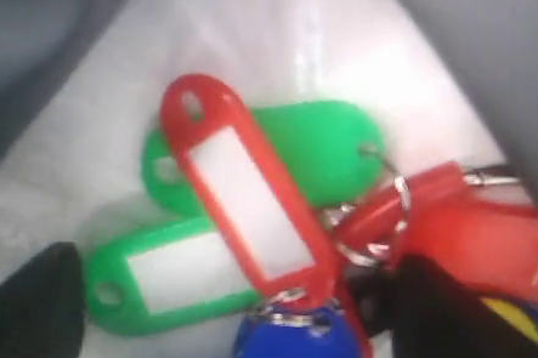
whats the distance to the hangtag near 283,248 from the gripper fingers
roughly 15 mm

